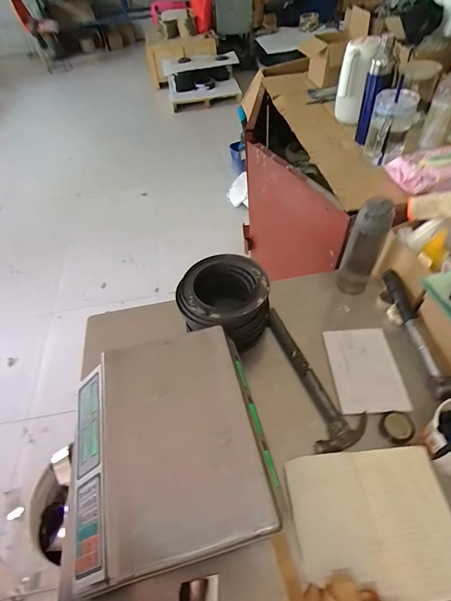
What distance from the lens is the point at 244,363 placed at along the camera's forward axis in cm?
71.2

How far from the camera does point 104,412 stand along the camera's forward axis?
519 millimetres

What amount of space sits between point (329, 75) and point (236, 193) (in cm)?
118.3

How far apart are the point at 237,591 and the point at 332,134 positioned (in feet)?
3.783

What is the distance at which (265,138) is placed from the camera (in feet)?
5.058

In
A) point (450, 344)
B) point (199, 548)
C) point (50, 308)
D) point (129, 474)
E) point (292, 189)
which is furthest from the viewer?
point (50, 308)

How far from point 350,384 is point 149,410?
392mm

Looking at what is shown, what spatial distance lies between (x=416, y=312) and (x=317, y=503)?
1.424ft

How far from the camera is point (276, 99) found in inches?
48.34

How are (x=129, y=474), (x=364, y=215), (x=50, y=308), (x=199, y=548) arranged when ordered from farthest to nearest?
(x=50, y=308) → (x=364, y=215) → (x=129, y=474) → (x=199, y=548)

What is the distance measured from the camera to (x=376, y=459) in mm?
558

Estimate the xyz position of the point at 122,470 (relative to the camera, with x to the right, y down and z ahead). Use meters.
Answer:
(-0.149, 0.246, 0.465)

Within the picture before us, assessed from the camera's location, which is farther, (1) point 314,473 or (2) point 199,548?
(1) point 314,473

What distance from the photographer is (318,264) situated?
1199 millimetres

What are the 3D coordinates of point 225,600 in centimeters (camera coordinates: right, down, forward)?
(0.0, 43.2, 46.3)

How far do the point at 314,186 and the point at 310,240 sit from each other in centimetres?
29.5

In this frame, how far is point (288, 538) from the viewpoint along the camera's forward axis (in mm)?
499

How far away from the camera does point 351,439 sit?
0.570 meters

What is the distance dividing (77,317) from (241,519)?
169.2 centimetres

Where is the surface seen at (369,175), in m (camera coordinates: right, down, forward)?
(0.410, -0.357, 0.916)

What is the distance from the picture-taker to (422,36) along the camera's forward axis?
1.067 metres

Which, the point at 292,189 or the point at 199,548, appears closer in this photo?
the point at 199,548
